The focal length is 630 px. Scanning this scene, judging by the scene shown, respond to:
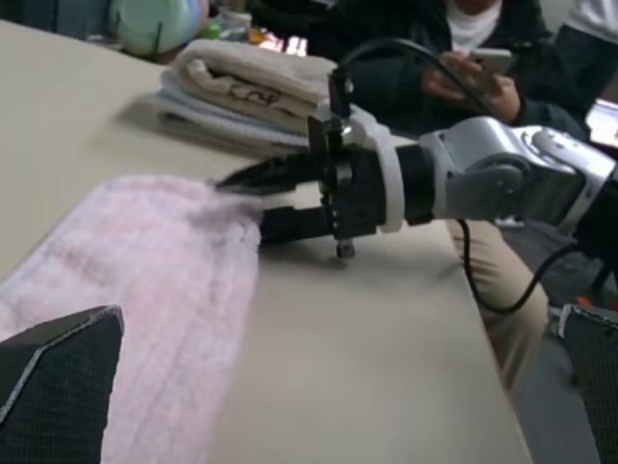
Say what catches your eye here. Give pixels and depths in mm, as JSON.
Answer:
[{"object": "towel", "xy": [138, 303], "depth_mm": 318}]

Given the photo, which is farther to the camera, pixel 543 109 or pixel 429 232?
pixel 543 109

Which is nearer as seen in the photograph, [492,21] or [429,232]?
[429,232]

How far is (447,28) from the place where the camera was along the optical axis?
4.330 ft

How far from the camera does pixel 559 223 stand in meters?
0.450

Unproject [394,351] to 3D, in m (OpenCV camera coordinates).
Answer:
(0.048, 0.067, 0.352)

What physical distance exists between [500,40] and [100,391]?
140.8 centimetres

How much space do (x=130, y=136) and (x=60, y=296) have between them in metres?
0.270

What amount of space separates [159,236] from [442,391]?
0.622 ft

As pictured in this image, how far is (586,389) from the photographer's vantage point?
0.093 metres

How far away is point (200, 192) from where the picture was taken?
1.474 ft

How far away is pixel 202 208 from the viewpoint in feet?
1.401

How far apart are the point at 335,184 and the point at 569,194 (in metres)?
0.162

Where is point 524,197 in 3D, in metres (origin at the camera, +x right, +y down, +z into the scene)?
(0.146, -0.023, 0.436)

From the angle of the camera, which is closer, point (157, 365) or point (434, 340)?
point (157, 365)

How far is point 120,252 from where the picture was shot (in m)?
0.356

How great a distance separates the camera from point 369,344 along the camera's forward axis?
1.151ft

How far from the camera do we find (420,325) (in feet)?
1.260
